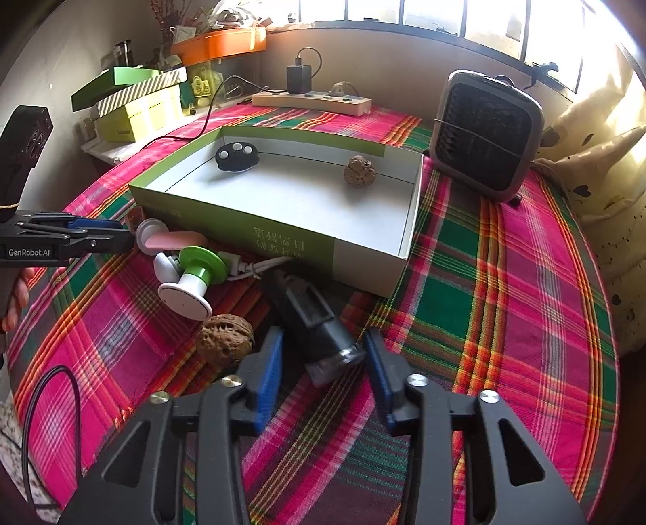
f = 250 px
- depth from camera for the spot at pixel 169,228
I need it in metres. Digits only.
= 0.186
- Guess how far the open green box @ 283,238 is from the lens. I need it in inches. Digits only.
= 5.5
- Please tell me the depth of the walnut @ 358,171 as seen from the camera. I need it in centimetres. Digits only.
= 19.8
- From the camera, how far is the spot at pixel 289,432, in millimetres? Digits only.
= 98
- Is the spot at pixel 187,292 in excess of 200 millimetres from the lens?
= No.
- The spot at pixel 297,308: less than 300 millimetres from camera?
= Yes.
